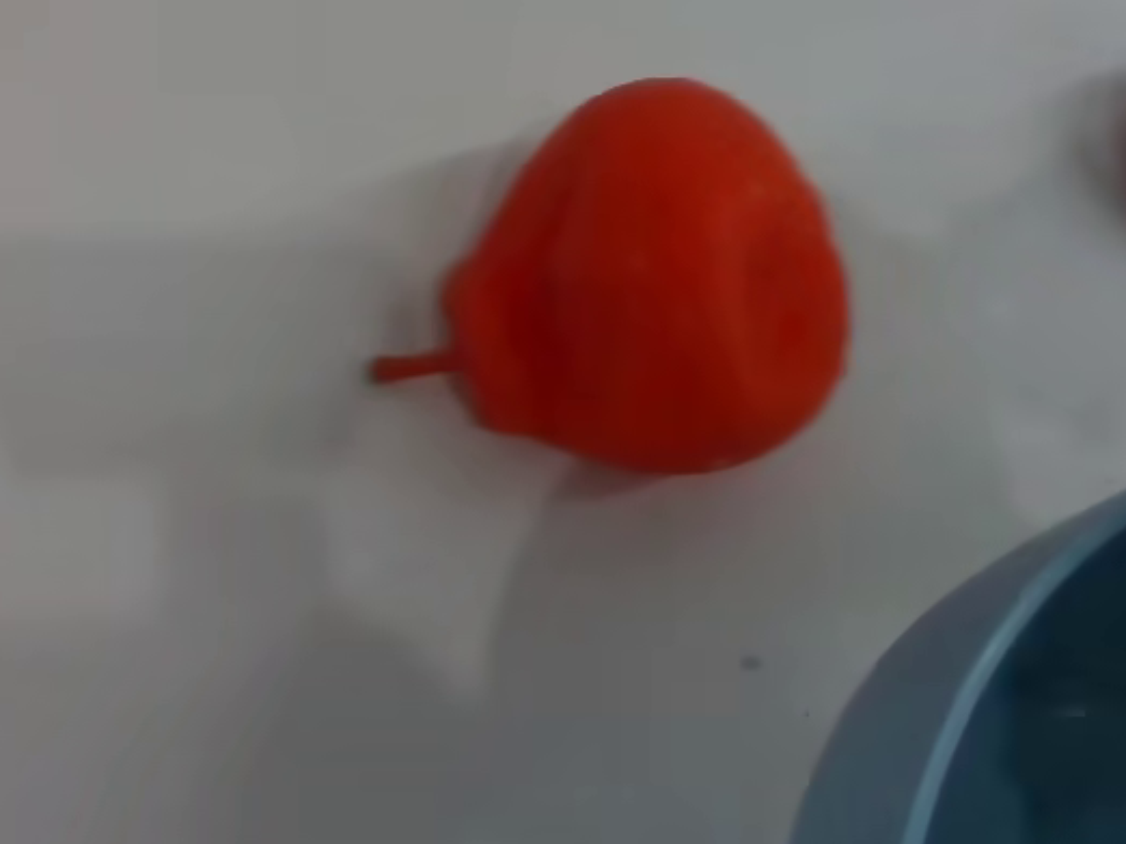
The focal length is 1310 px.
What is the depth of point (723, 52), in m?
0.35
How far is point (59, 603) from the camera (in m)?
0.26
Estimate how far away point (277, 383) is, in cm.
28.9
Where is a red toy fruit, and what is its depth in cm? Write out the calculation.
Location: (658, 277)
Endpoints: (550, 446), (781, 145)
Apparent size = √((781 − 550)² + (446 − 145)²) = 379 px
Actual size ≈ 7.7 cm
Distance = focal length × actual size / apparent size = 1310 × 7.7 / 379 = 26.6 cm
